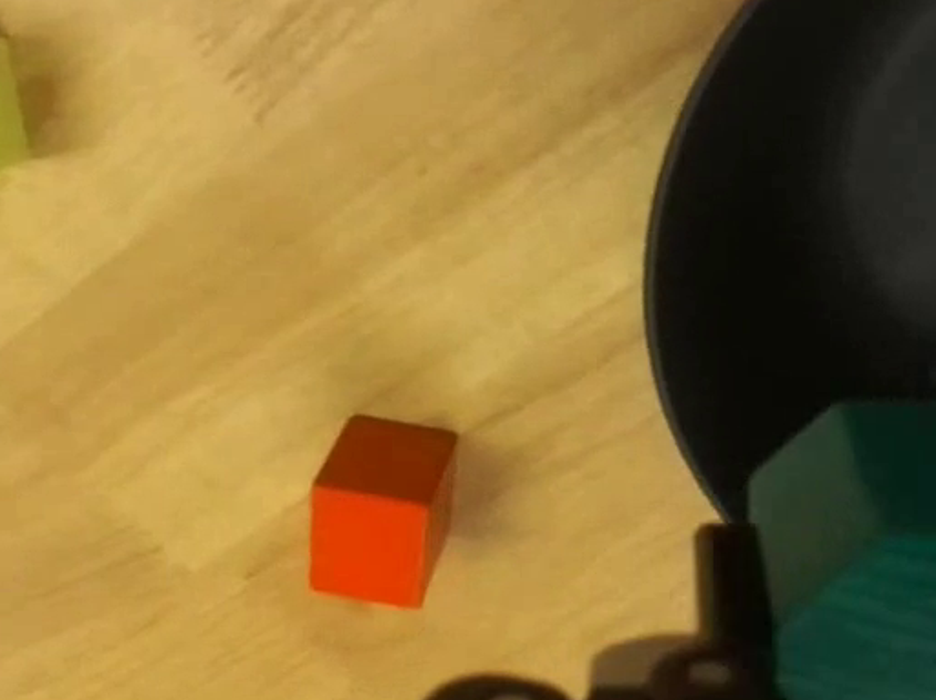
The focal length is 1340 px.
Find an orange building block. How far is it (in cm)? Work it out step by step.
Position in the image: (384, 483)
Opposite edges: (363, 598), (395, 422)
Apparent size = sqrt((395 - 363)^2 + (598 - 422)^2) = 179 px
Physical size: about 4.4 cm
Depth = focal length * physical size / apparent size = 1340 * 4.4 / 179 = 32.9 cm
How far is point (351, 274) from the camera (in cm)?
31.8
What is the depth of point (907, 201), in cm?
29.1
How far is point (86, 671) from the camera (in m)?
0.397
